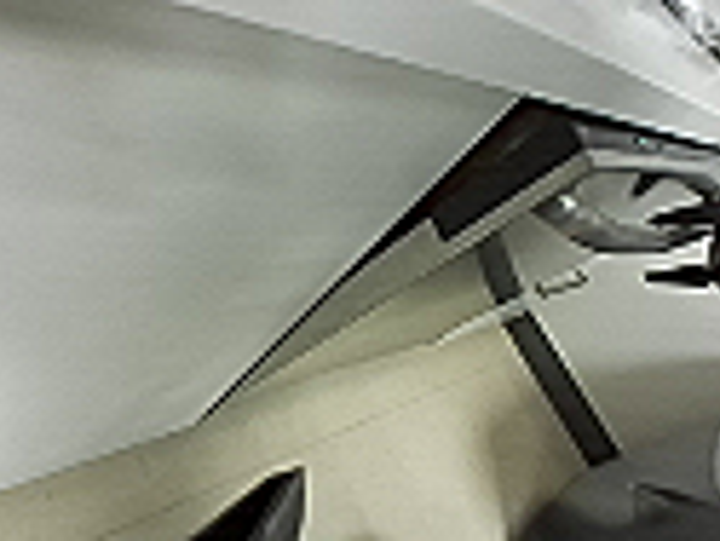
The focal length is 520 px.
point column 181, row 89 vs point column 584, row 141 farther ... point column 584, row 141
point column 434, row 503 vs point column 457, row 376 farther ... point column 457, row 376
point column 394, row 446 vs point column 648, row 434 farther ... point column 648, row 434
